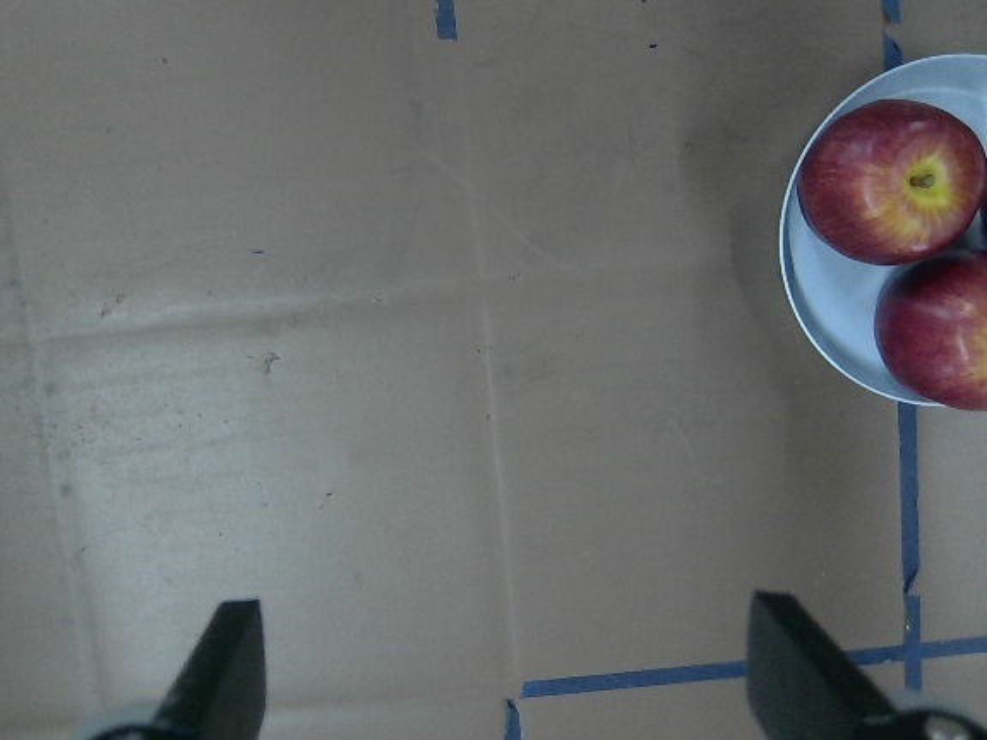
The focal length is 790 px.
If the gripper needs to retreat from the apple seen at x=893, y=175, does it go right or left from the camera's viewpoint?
left

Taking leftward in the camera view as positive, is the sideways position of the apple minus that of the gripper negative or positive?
negative

